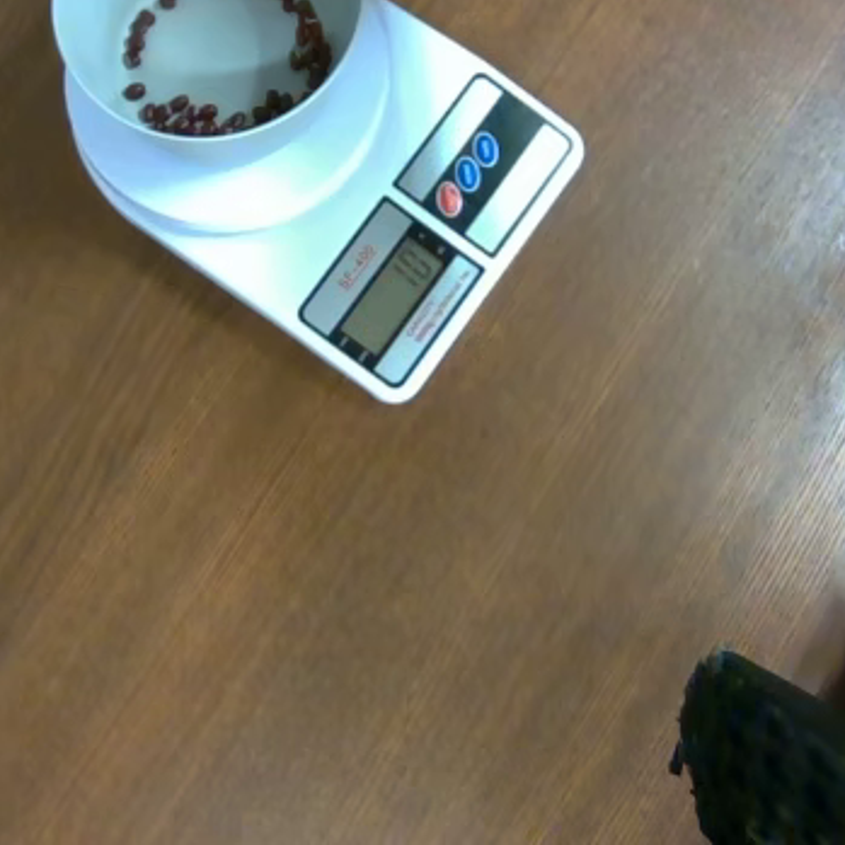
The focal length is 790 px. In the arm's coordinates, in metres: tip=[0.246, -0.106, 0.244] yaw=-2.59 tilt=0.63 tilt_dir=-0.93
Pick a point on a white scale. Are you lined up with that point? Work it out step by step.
White scale: at (364, 231)
Spot straight below the gripper: (364, 584)
Gap right in the picture ≈ -0.001 m
Gap up in the picture ≈ 0.153 m
Picture right, in the arm's axes = (cos(yaw), sin(yaw)) = (cos(-2.59), sin(-2.59)) = (-0.852, -0.524)
Picture up, in the arm's axes = (-sin(yaw), cos(yaw)) = (0.524, -0.852)
Move = gap right · picture right + gap up · picture up = -0.001 · (-0.852, -0.524) + 0.153 · (0.524, -0.852) = (0.081, -0.130) m
Goal = tip + move = (0.246, -0.106) + (0.081, -0.130) = (0.327, -0.236) m
Length of the move = √(0.081² + (-0.130)²) = 0.153 m
Lined up (within 0.02 m)? 0.153 ≥ 0.02, so no
